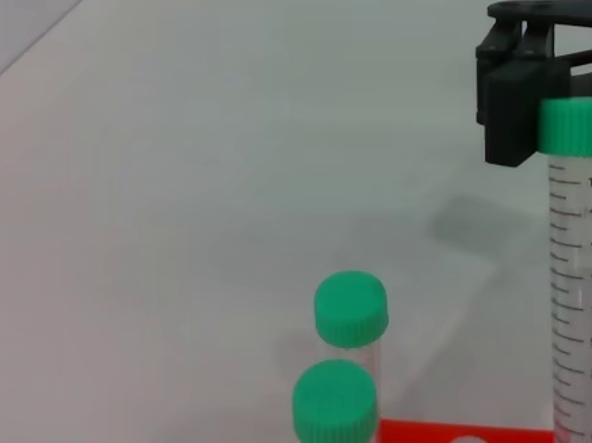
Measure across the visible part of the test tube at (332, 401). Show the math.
Physical size ~ 2.0 cm
Edges: (293, 401), (377, 401)
Apparent size = 377 - 293 = 84 px
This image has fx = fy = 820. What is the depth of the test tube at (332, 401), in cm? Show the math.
Distance from the camera = focal length * physical size / apparent size = 820 * 2.0 / 84 = 19.5 cm
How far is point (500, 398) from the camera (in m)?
0.350
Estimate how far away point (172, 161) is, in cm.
49.6
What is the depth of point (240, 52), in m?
0.624
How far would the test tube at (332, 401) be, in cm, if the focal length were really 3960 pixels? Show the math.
Distance from the camera = focal length * physical size / apparent size = 3960 * 2.0 / 84 = 94.3 cm
